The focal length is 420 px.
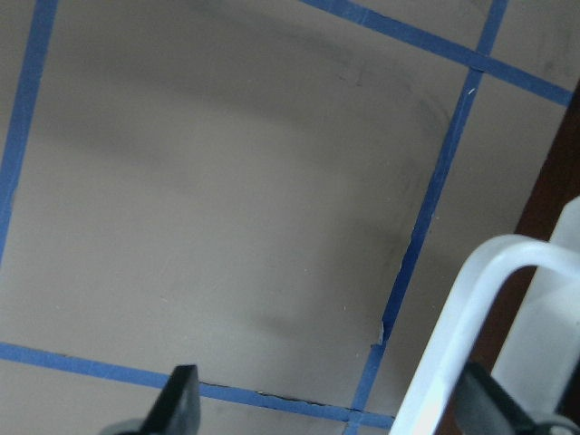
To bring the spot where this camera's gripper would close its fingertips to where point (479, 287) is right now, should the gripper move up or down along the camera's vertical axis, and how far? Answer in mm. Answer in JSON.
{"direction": "up", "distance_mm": 36}

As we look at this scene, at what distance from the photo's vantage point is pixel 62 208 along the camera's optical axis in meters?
0.231

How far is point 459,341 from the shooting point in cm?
13.4

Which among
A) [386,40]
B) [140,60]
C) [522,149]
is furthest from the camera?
[522,149]

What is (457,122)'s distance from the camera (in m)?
0.262

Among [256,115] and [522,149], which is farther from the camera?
[522,149]

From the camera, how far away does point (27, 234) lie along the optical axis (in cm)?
23.0

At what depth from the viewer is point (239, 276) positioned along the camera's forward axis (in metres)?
0.256

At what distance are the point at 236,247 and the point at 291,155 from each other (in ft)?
0.211

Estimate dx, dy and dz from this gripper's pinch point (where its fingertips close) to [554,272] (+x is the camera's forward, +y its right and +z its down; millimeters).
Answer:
(4, 91, -37)

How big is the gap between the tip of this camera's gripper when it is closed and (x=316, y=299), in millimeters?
108

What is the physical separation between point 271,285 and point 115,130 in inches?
4.97

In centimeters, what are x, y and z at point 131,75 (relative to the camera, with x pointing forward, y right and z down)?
(22.5, -8.8, -7.5)

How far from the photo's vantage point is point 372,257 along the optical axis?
0.882 feet

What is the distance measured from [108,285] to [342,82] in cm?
18.0

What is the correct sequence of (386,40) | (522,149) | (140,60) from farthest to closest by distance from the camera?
(522,149)
(386,40)
(140,60)

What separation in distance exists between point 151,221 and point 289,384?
13.8 centimetres

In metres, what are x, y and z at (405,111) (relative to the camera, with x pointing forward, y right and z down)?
(0.255, 0.067, -0.063)

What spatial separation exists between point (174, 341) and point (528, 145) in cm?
25.8

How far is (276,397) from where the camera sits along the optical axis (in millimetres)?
275

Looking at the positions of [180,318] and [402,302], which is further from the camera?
[402,302]

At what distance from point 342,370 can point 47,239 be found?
197 mm

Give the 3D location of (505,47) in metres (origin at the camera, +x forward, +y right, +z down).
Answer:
(0.258, 0.130, -0.104)

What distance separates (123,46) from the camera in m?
0.222

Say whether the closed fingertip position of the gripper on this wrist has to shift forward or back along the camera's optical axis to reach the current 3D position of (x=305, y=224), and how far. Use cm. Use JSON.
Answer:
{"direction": "forward", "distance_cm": 9.7}

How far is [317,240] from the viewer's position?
26.0cm
